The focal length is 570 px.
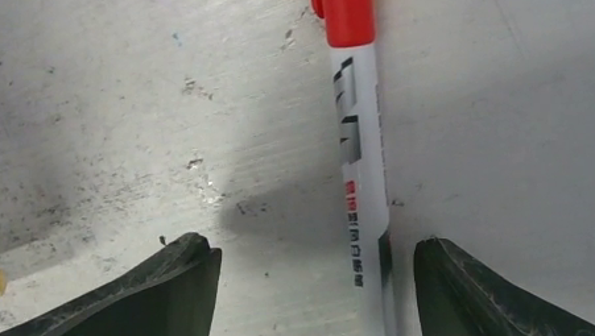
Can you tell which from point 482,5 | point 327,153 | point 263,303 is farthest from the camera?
point 263,303

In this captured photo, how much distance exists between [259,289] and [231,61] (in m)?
0.065

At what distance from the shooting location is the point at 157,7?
0.463ft

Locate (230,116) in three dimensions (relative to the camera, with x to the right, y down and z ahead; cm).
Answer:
(-1.7, -1.3, 14.7)

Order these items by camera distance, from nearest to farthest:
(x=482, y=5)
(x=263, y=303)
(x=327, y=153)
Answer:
(x=482, y=5) → (x=327, y=153) → (x=263, y=303)

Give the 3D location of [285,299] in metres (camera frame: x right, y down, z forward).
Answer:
(-0.003, 0.038, 0.164)

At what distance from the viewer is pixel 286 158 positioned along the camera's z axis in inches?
5.83

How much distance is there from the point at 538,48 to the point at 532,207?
39 mm

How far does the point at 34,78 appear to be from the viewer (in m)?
0.155

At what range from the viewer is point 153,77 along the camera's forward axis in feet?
0.486

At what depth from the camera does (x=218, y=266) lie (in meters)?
0.157

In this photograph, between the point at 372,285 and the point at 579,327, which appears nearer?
the point at 579,327

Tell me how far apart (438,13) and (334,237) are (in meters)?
0.063

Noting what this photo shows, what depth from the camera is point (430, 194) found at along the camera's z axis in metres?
0.143

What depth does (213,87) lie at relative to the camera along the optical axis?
146 mm

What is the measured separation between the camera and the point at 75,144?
16.0 centimetres

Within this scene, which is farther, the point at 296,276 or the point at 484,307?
the point at 296,276

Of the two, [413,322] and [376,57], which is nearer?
[376,57]

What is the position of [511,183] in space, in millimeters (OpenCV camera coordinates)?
(52, 4, 138)

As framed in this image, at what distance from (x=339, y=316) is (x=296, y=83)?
6.8 centimetres

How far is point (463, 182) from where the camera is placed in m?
0.140

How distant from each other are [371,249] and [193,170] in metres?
0.052
